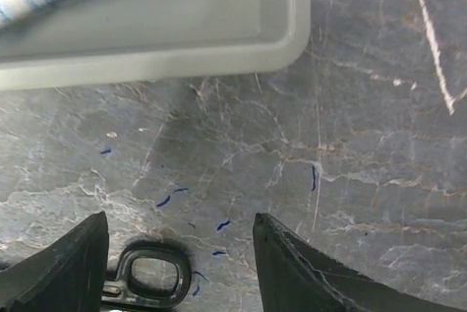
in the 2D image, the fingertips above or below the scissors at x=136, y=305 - above
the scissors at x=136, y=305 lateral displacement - left 0.02 m
